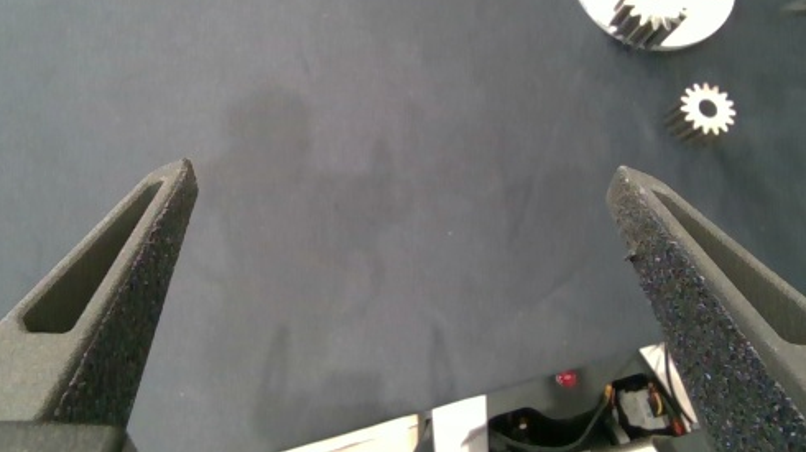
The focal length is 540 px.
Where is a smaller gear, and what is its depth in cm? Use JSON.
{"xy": [699, 120], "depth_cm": 39.6}
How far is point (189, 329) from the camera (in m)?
0.367
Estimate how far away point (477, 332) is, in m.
0.375
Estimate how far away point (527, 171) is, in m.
0.409
